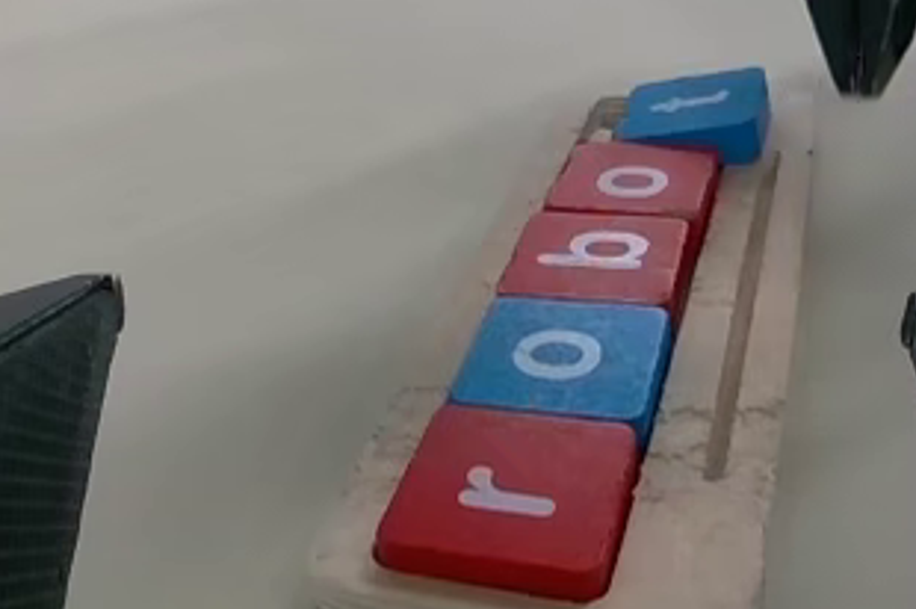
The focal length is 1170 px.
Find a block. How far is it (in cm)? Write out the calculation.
Pixel: (509, 498)
Edge pixels: (403, 480), (624, 518)
Span in pixels = √((624 − 403)² + (518 − 480)²) = 224 px
Real span ≈ 3.1 cm
Depth = focal length × real span / span in pixels = 1170 × 3.1 / 224 = 16.2 cm
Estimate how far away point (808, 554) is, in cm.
16.1
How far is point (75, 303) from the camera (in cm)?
9.1
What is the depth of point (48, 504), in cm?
8.3
